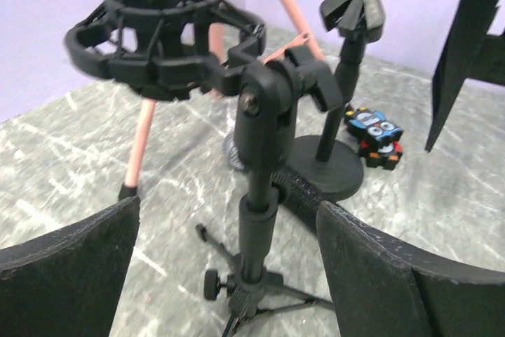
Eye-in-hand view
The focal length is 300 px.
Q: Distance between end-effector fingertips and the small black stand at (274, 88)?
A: about 6.9 centimetres
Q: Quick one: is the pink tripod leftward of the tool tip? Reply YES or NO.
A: YES
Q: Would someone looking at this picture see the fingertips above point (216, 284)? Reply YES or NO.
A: YES
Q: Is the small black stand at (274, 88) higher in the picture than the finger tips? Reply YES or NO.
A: YES
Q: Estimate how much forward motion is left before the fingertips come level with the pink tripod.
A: about 13.5 centimetres
